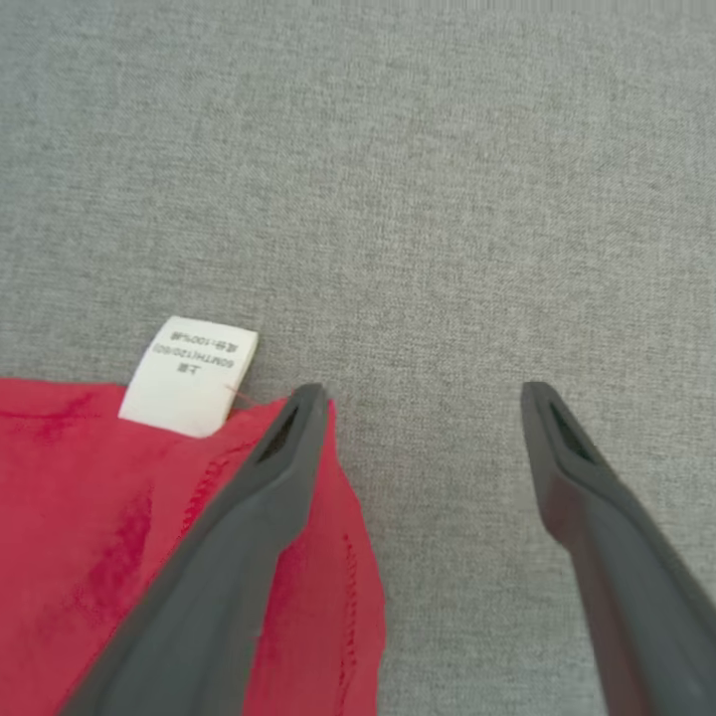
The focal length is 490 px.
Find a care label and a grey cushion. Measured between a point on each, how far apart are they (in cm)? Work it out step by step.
Care label: pixel (188, 376), depth ~ 12.8 cm
Grey cushion: pixel (647, 212), depth ~ 16.6 cm
Difference across the image ~ 14.9 cm
Depth difference = 16.6 - 12.8 = 3.8 cm
Total distance = sqrt(difference across the image**2 + depth difference**2) = sqrt(14.9**2 + 3.8**2) = 15.4 cm
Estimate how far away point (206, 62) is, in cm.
15.3
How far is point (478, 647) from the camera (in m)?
0.14
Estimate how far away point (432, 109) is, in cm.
16.0
